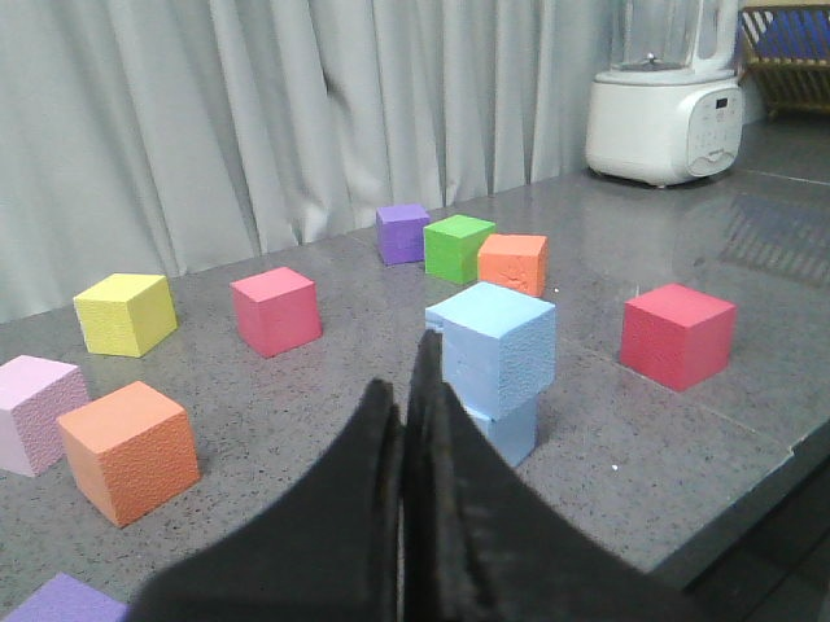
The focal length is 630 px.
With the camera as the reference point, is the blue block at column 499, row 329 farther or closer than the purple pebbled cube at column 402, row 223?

closer

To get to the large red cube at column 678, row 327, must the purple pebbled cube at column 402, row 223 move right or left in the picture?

right

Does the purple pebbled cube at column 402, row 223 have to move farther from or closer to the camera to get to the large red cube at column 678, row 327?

closer

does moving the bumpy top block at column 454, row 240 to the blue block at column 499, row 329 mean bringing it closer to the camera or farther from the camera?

closer

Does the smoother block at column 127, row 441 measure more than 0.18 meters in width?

nope

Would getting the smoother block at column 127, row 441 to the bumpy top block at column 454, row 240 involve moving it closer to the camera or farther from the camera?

farther

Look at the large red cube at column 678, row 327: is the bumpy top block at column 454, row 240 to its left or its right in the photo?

left

